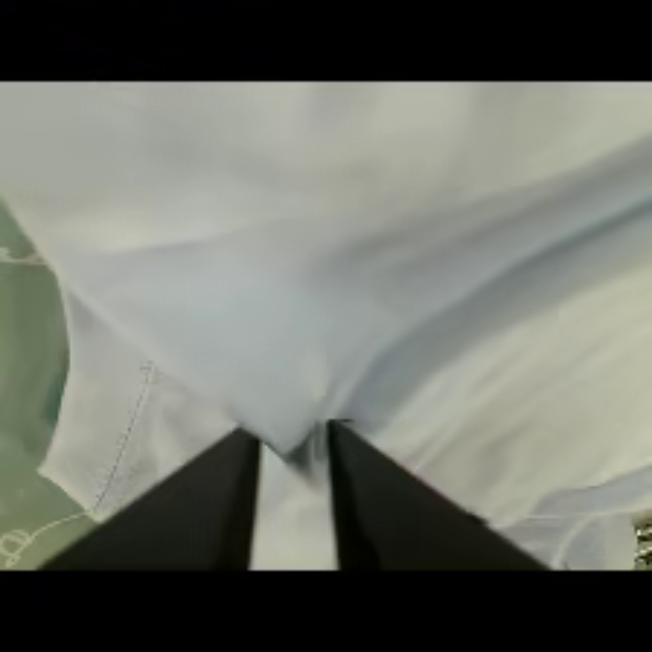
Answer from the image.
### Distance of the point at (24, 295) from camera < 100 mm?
no

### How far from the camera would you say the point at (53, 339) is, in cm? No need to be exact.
~20 cm

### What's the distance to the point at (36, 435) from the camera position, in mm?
~221 mm

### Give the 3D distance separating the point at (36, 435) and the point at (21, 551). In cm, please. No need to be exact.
~6 cm

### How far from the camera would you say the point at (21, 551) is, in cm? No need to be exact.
~25 cm

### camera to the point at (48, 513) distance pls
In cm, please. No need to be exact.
~24 cm

